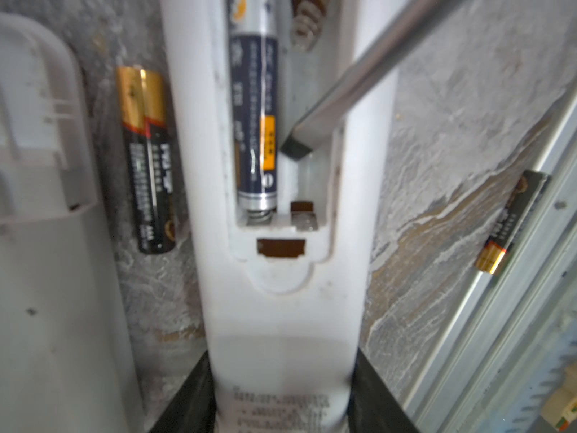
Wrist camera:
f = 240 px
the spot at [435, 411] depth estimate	150 millimetres.
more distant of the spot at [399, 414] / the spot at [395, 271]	The spot at [395, 271].
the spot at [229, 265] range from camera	62 millimetres.
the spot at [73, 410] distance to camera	65 millimetres.
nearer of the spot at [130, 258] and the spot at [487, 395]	The spot at [130, 258].
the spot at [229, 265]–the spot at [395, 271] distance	73 millimetres.
